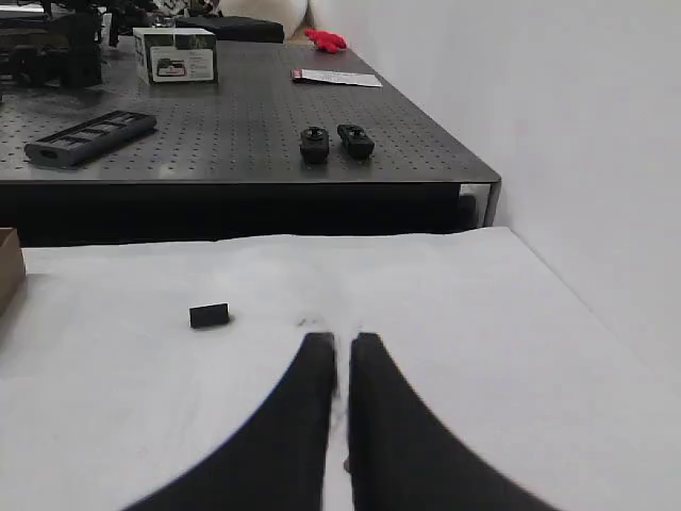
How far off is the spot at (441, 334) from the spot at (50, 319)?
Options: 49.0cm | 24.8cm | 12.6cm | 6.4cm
24.8cm

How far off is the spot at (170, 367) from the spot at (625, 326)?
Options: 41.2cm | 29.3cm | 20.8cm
29.3cm

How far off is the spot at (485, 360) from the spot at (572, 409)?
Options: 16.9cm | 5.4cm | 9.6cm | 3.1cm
5.4cm

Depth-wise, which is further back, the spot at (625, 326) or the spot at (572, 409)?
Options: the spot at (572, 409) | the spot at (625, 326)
the spot at (625, 326)

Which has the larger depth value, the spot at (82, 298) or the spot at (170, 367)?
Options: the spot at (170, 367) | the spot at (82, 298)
the spot at (82, 298)

